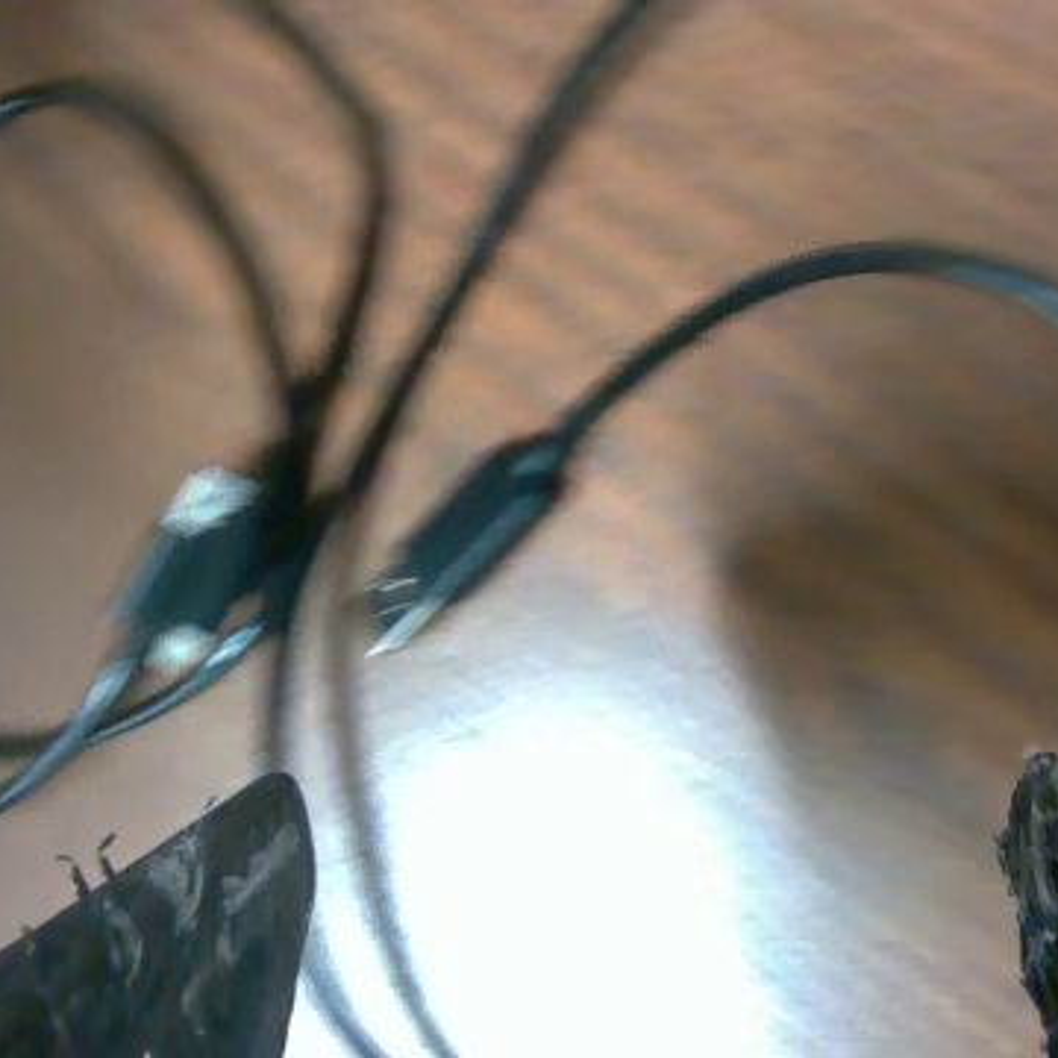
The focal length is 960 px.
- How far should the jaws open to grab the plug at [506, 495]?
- Around 1.6 cm, I'd say.
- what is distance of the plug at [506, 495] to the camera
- Roughly 16.9 cm from the viewpoint.
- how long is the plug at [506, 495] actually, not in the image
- Around 4.8 cm long.
